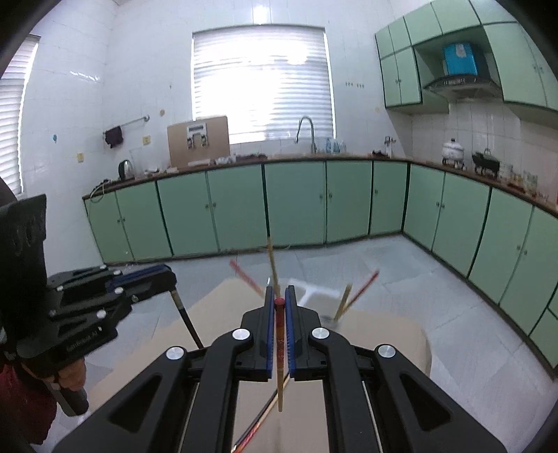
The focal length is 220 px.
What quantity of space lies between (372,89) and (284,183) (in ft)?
5.41

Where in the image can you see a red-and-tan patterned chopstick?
[279, 369]

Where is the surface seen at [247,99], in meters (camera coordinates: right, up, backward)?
(-0.309, 1.358, -1.776)

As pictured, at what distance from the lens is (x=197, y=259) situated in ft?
5.81

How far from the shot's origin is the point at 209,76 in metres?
1.61

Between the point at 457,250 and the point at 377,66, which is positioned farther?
the point at 377,66

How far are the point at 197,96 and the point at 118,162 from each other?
1.11 metres

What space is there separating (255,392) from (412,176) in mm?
2064

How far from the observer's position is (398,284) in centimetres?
129.0

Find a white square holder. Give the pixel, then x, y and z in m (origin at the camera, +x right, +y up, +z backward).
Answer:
(320,296), at (0.076, -0.108, -0.378)

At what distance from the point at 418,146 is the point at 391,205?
1064 millimetres

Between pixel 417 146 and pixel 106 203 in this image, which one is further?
pixel 417 146

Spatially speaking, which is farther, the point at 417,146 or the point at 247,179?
the point at 417,146

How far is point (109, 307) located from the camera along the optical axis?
10.1cm

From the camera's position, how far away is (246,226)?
1.72 meters

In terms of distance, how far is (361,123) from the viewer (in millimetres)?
1996

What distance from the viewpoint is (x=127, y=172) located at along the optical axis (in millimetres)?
1633

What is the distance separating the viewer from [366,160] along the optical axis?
1620 millimetres

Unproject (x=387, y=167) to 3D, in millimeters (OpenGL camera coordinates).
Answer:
(971, 629, -1673)
